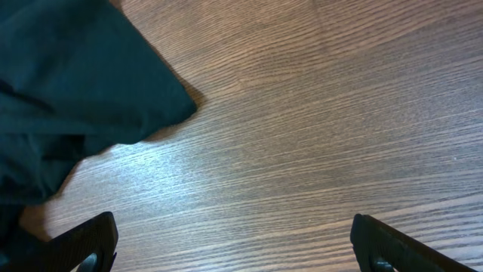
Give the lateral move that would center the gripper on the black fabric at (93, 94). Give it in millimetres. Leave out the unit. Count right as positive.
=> -157
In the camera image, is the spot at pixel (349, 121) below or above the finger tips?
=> Above
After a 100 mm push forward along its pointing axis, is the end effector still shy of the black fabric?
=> Yep
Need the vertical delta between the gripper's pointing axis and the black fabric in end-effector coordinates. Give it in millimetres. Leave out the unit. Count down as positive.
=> -3
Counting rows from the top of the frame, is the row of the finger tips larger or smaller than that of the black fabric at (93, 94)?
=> Larger
